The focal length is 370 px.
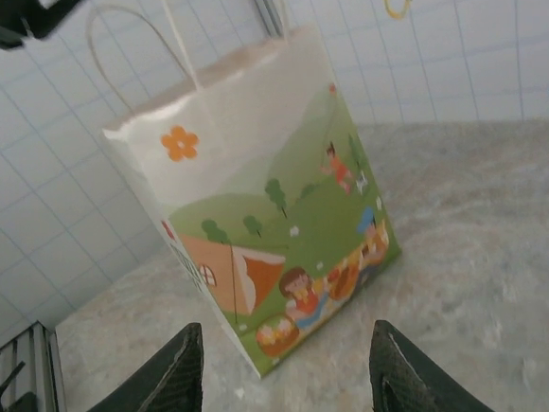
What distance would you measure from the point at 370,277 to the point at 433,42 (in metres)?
0.430

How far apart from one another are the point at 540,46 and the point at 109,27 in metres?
0.699

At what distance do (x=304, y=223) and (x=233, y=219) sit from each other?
6.8 centimetres

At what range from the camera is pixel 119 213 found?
2.426 ft

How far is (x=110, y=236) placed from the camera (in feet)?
2.414

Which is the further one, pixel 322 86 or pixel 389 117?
pixel 389 117

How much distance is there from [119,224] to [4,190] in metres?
0.199

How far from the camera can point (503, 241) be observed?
1.220 ft

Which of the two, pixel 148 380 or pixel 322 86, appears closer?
pixel 148 380

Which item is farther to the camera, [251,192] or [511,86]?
[511,86]

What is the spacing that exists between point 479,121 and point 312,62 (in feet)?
1.377

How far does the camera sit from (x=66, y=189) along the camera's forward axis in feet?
2.235

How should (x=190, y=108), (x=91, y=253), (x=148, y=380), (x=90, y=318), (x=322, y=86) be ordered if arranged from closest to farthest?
(x=148, y=380)
(x=190, y=108)
(x=322, y=86)
(x=90, y=318)
(x=91, y=253)

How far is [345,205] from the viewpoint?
1.170ft

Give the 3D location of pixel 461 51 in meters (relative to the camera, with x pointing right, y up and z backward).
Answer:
(0.295, 0.244, -0.575)

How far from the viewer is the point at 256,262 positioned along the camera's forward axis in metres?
0.318

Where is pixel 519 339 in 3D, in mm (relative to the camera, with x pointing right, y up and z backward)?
(192, -105, -285)

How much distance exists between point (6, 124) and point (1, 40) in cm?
44.6

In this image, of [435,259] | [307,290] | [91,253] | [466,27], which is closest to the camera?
[307,290]

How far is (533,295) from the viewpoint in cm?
30.9

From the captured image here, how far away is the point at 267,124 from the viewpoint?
29.2cm

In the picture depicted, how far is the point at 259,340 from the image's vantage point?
0.345m

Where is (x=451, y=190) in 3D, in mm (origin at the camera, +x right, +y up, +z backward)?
(230, 20, -476)
